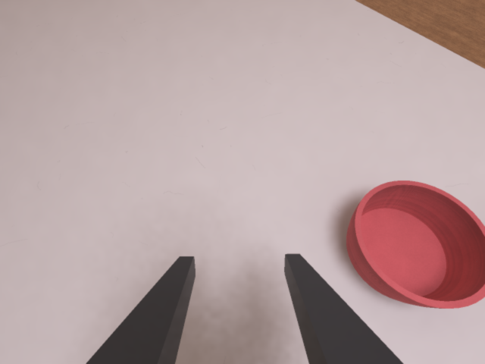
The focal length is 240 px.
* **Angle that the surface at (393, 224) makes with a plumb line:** 90°
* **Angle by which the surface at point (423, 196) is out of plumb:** 5°
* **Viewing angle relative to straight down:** 30°
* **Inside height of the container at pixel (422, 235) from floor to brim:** 1.1in
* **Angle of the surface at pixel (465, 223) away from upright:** 4°
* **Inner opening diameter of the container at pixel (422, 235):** 2.6in
